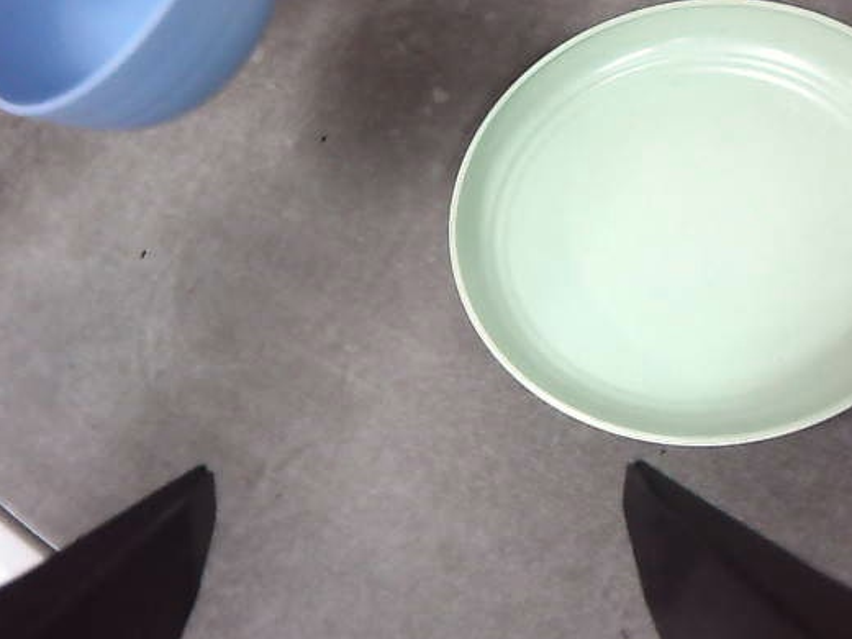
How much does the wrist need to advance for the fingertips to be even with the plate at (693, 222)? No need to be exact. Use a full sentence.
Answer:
The forward offset of the plate at (693, 222) from the gripper's fingertips along the gripper's axis is 210 millimetres.
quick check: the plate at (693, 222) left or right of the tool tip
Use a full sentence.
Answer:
To bring the tool in line with the plate at (693, 222), nudge it right.
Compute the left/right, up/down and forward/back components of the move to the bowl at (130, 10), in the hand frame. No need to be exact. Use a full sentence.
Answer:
To touch the bowl at (130, 10), the robot must shift its gripper 120 millimetres to the left, 77 millimetres up and 228 millimetres forward.
